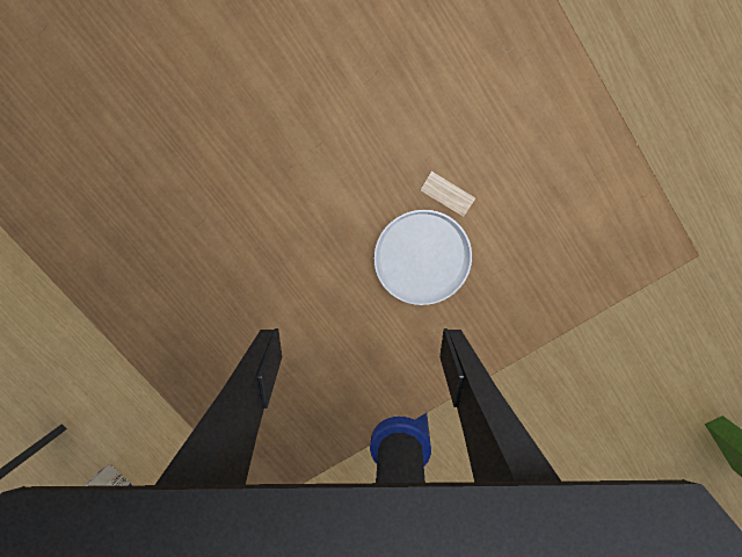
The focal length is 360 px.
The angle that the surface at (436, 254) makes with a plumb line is 90°.
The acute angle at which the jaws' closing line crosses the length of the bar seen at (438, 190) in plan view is 29°.
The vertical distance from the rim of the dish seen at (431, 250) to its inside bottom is 17 millimetres.
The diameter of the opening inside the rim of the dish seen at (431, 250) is 116 millimetres.
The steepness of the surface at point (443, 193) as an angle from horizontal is 0°.
